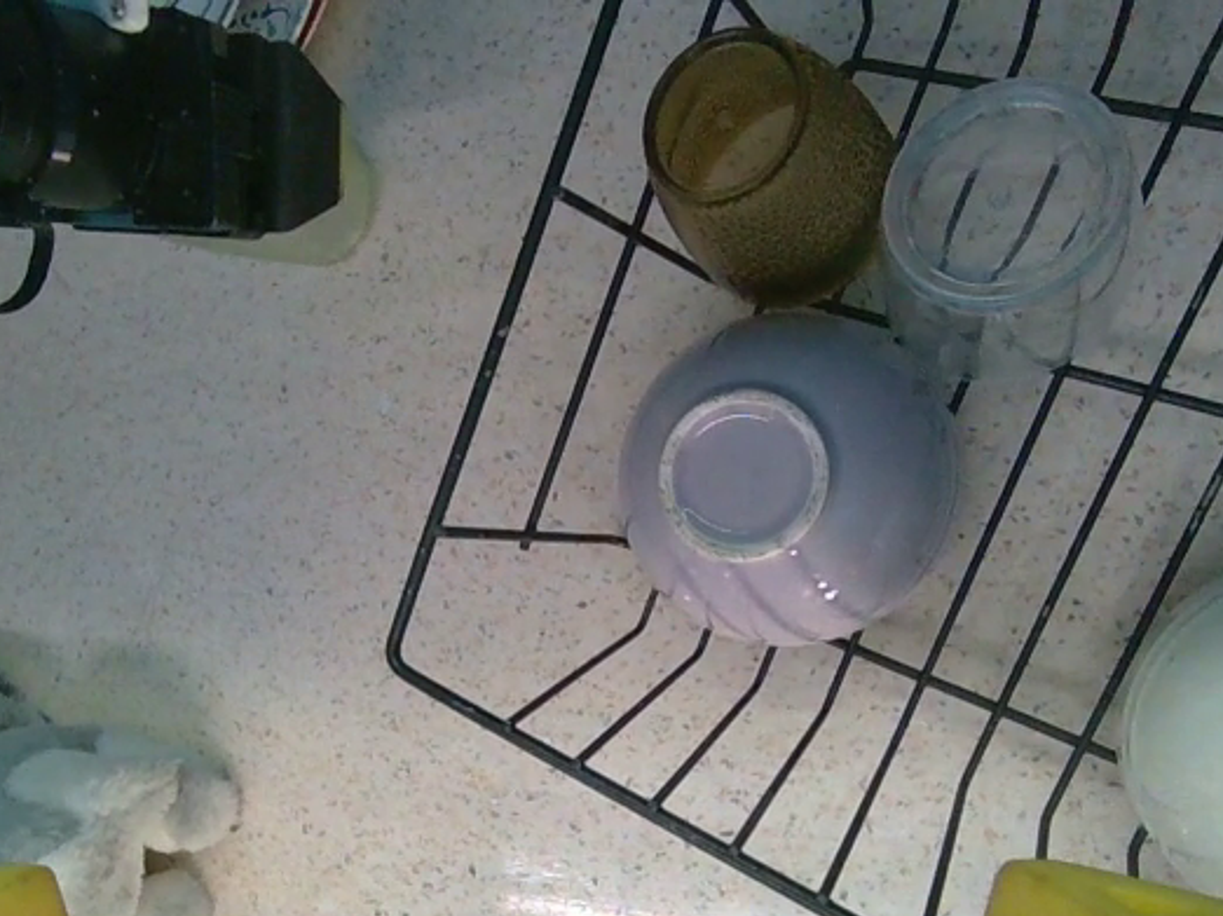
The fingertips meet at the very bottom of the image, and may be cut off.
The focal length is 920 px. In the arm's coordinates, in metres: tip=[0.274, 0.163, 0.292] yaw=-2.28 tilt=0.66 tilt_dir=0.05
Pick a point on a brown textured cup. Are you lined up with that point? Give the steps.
Brown textured cup: pixel (769, 153)
Where the gripper would land if lowered vertically: (867, 667)
Offset right in the image ≈ -0.013 m
Offset up in the image ≈ 0.151 m
Image right, in the arm's axes = (cos(yaw), sin(yaw)) = (cos(-2.28), sin(-2.28)) = (-0.651, -0.759)
Image up, in the arm's axes = (-sin(yaw), cos(yaw)) = (0.759, -0.651)
Move = offset right * image right + offset up * image up = -0.013 * (-0.651, -0.759) + 0.151 * (0.759, -0.651) = (0.123, -0.088) m
Target = tip + move = (0.274, 0.163) + (0.123, -0.088) = (0.397, 0.075) m
Length of the move = sqrt(0.123^2 + (-0.088)^2) = 0.151 m
Lined up (within 0.02 m)? 0.151 >= 0.02, so no
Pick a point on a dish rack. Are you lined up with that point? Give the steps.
Dish rack: pixel (603, 645)
Where the gripper would land if lowered vertically: (867, 667)
Offset right in the image ≈ -0.109 m
Offset up in the image ≈ 0.004 m
Image right, in the arm's axes = (cos(yaw), sin(yaw)) = (cos(-2.28), sin(-2.28)) = (-0.651, -0.759)
Image up, in the arm's axes = (-sin(yaw), cos(yaw)) = (0.759, -0.651)
Move = offset right * image right + offset up * image up = -0.109 * (-0.651, -0.759) + 0.004 * (0.759, -0.651) = (0.074, 0.080) m
Target = tip + move = (0.274, 0.163) + (0.074, 0.080) = (0.348, 0.243) m
Length of the move = sqrt(0.074^2 + 0.080^2) = 0.109 m
Lined up (within 0.02 m)? 0.109 >= 0.02, so no
